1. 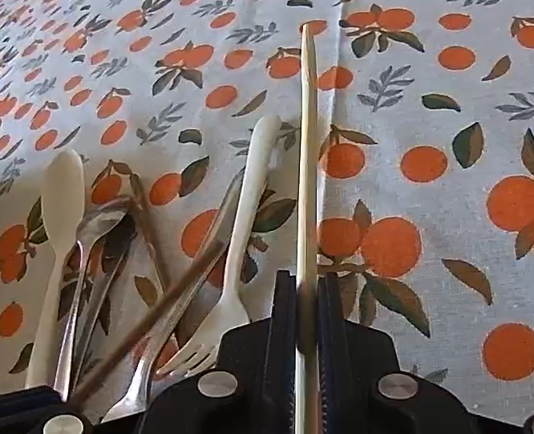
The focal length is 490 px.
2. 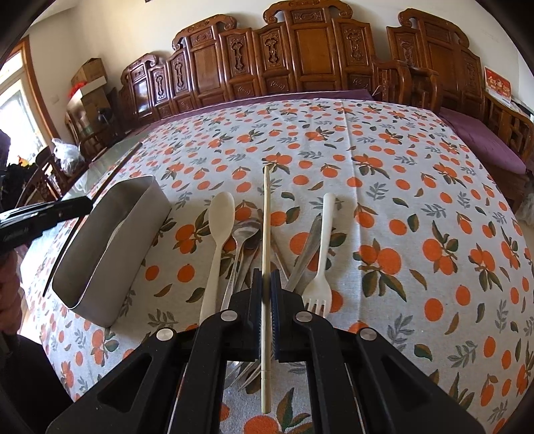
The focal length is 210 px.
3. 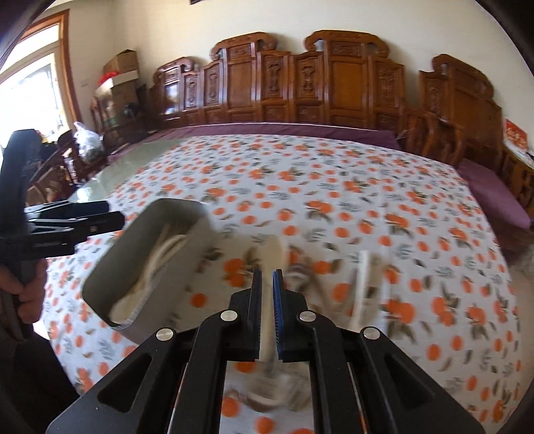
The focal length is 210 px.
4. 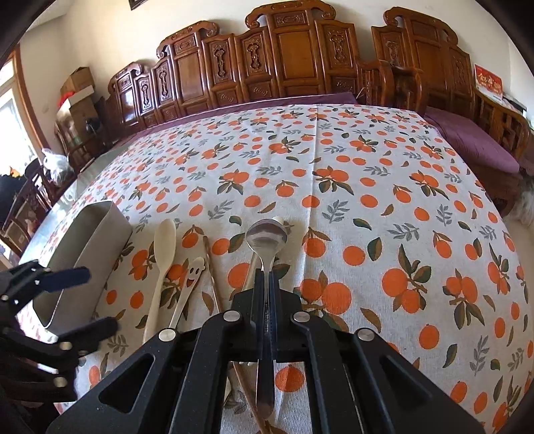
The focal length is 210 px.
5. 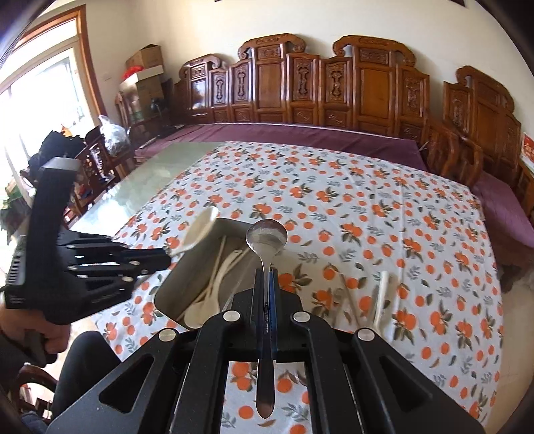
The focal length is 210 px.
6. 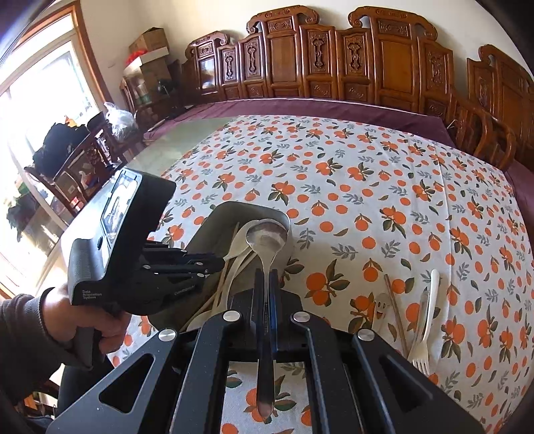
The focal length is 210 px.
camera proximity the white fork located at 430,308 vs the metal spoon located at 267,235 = the metal spoon
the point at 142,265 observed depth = 6 inches
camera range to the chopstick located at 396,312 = 8 inches
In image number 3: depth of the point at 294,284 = 9 inches
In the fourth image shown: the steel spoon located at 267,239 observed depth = 6 inches
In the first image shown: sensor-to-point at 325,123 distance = 10 inches
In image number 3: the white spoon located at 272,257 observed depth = 11 inches
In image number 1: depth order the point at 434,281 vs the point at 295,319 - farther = the point at 434,281
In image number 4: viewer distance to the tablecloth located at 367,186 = 9 inches
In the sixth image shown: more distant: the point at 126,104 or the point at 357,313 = the point at 126,104
